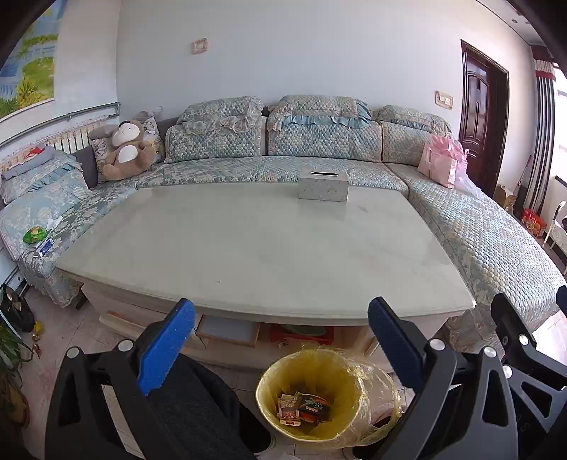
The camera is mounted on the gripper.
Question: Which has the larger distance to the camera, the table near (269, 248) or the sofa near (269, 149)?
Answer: The sofa is farther.

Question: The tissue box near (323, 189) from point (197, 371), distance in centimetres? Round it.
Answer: About 70 centimetres.

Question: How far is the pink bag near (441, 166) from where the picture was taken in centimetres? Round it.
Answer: It's roughly 116 centimetres from the lens.

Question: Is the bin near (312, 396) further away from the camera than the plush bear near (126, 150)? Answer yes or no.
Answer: No.

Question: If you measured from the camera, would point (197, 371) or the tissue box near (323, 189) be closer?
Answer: That would be point (197, 371).

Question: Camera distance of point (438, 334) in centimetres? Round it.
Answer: Point (438, 334) sits about 70 centimetres away.

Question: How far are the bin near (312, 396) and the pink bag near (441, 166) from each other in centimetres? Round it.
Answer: Best guess: 156 centimetres.

